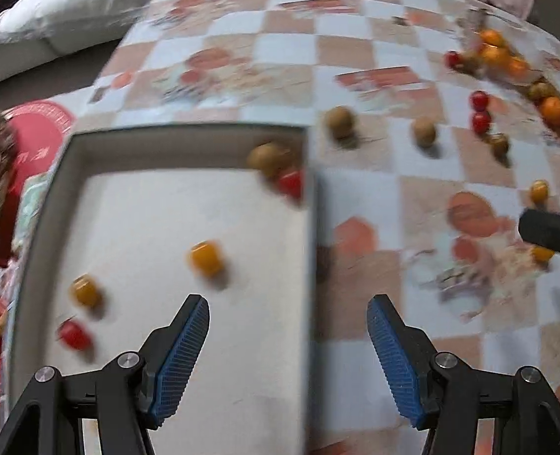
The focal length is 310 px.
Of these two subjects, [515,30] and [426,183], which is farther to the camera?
[515,30]

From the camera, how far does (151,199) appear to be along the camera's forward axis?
0.743ft

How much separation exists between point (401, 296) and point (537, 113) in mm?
316

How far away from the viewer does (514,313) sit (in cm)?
18.5

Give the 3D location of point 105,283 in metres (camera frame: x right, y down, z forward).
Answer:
(-0.130, 0.042, 0.199)

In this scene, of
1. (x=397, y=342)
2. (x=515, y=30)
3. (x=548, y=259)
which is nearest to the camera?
(x=397, y=342)

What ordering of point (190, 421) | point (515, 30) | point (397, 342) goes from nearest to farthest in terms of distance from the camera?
1. point (397, 342)
2. point (190, 421)
3. point (515, 30)

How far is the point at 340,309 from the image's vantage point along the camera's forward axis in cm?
19.6

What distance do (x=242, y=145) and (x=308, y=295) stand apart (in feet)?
0.418

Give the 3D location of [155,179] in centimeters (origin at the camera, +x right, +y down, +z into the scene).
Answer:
(-10.2, -3.9, 23.4)

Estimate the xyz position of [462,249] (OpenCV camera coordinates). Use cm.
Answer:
(14.1, 1.8, 20.8)

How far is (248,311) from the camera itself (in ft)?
0.629

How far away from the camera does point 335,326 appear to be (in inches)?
7.57

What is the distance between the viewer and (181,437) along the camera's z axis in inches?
6.19

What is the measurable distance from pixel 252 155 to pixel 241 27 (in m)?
0.220

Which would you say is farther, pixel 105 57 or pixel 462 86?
pixel 105 57

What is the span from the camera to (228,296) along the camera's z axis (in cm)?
19.6

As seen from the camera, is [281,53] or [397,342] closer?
[397,342]

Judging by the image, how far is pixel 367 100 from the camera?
26.4cm

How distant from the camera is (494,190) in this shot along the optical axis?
0.226 meters

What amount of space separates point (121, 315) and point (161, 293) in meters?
0.036

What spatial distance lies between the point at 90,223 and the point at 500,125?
0.411m

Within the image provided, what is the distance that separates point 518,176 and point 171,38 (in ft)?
1.401
